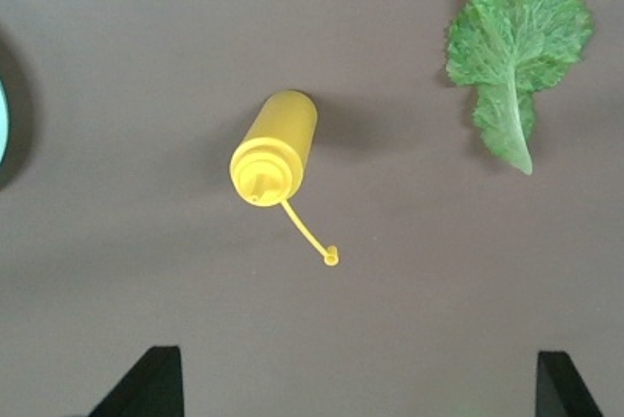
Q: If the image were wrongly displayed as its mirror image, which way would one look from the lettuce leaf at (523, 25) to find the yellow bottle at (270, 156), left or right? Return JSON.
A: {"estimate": "right"}
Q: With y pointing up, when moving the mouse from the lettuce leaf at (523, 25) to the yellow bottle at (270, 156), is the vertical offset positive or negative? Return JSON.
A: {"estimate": "negative"}
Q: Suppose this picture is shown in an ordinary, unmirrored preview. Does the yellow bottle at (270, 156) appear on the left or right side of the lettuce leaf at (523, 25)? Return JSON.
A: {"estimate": "left"}
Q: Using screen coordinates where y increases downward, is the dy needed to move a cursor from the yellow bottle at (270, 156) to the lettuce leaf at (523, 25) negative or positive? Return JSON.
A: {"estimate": "negative"}
